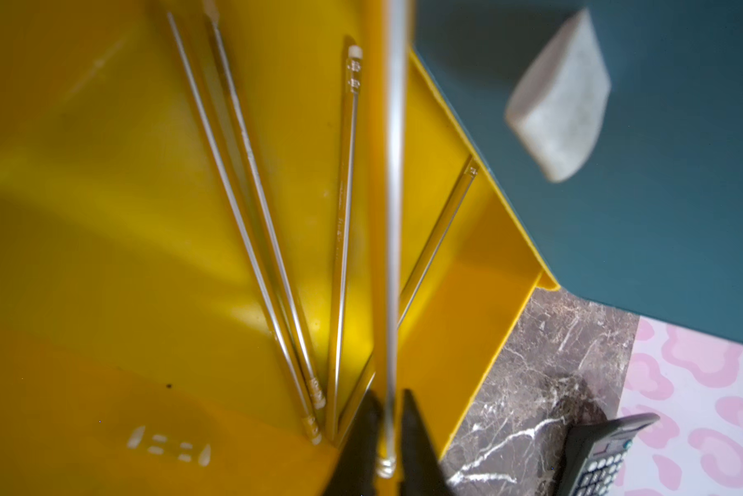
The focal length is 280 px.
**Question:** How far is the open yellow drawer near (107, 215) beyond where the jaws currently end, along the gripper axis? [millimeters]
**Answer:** It's 35 millimeters.

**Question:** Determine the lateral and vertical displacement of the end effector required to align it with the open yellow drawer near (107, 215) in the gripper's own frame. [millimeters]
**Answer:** You'd move 104 millimeters left and 52 millimeters up.

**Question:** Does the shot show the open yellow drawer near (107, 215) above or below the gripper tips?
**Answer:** In the shot, the open yellow drawer near (107, 215) is above the gripper tips.

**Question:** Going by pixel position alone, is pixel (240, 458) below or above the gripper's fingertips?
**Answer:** Pixel (240, 458) appears below the gripper's fingertips in the image.

